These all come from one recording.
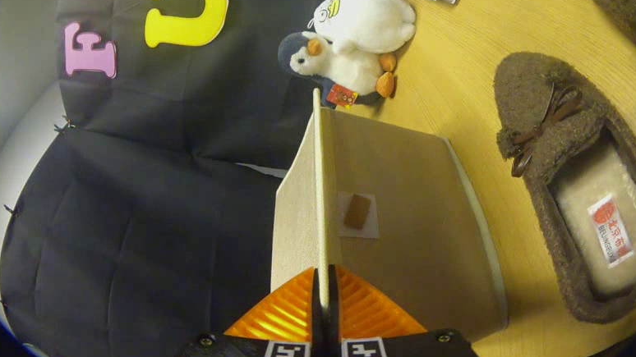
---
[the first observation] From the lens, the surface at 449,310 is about 0.164m away.
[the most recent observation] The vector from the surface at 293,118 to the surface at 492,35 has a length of 0.806m.
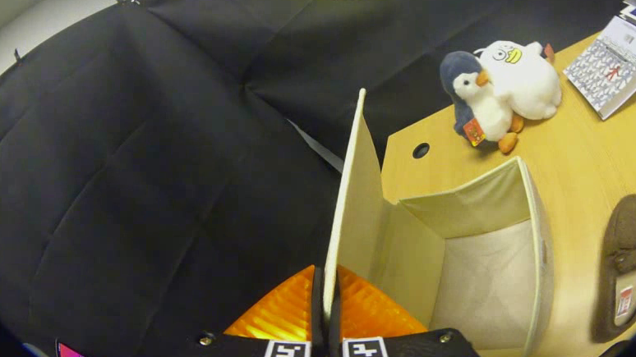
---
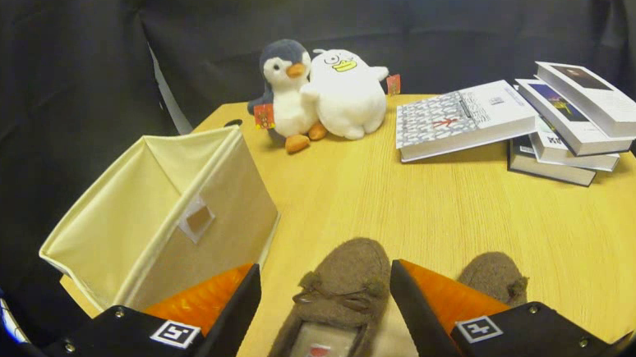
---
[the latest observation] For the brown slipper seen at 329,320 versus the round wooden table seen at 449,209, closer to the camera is the brown slipper.
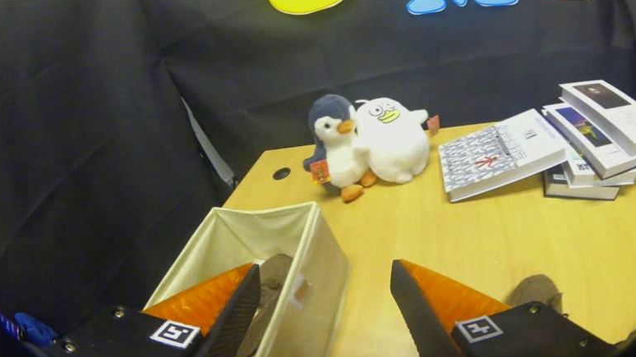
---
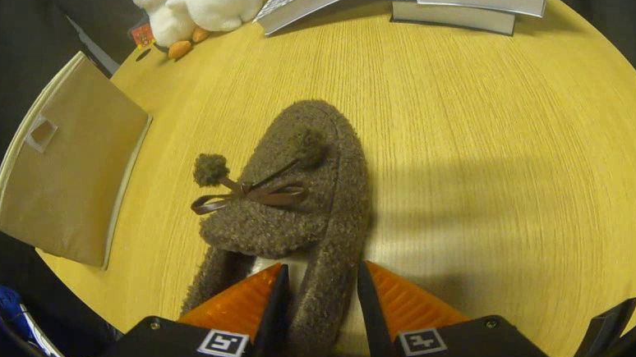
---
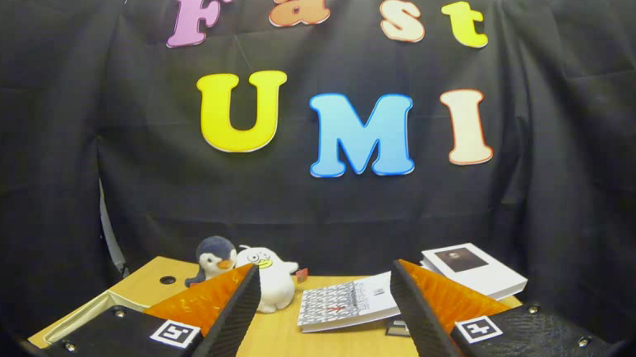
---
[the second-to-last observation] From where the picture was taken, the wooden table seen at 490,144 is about 0.191m away.
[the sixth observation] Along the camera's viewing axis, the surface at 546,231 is 0.683m out.
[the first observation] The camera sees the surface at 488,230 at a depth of 0.235m.
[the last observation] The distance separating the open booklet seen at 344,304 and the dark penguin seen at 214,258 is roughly 0.319m.
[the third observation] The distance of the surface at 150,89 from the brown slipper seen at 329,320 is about 1.072m.
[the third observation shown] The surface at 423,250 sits 0.312m from the camera.
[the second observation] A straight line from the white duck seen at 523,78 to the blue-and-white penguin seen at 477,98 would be 0.108m long.
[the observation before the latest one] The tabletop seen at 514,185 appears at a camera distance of 0.170m.
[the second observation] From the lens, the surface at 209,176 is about 0.777m away.
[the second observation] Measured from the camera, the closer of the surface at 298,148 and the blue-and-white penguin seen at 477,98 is the blue-and-white penguin seen at 477,98.
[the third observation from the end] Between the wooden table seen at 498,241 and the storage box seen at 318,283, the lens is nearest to the storage box.
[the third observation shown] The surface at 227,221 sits 0.280m from the camera.
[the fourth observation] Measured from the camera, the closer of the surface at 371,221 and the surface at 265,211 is the surface at 265,211.
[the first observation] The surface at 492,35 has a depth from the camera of 0.228m.
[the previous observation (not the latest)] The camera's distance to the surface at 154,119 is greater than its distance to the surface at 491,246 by 0.211m.
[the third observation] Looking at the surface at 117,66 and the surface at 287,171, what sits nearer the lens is the surface at 287,171.
